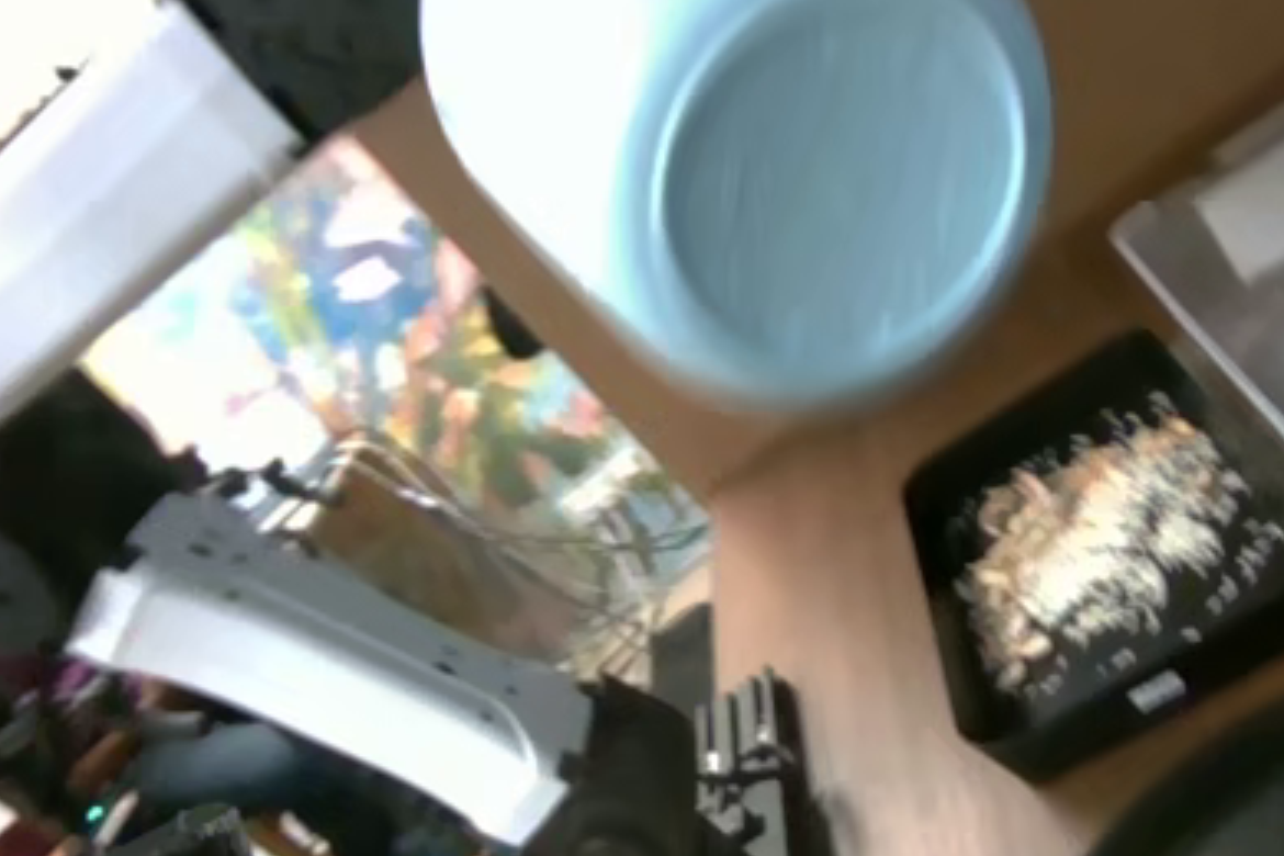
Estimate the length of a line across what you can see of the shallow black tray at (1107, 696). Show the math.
Physical size ≈ 19.4 cm
Edge pixels: (940, 647), (1253, 465)
Apparent size = √((1253 − 940)² + (647 − 465)²) = 362 px
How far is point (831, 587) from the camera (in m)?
0.77
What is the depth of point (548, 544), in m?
2.84
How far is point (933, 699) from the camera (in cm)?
60.9
